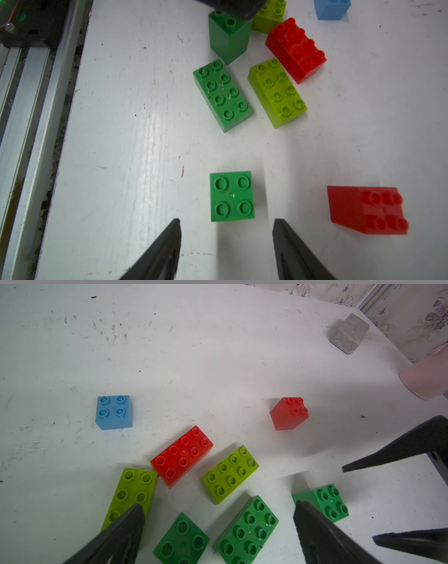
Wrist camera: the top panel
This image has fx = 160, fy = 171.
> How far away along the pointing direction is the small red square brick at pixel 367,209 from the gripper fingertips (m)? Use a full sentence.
Moving straight along its axis, the tool tip reaches the level of the small red square brick at pixel 367,209 after 0.024 m.
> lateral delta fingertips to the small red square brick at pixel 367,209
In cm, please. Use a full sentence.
The left-right offset of the small red square brick at pixel 367,209 with respect to the end effector is 10.9 cm right.
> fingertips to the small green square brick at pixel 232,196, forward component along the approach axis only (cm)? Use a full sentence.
The remaining forward travel before the fingers are even with the small green square brick at pixel 232,196 is 2.3 cm.
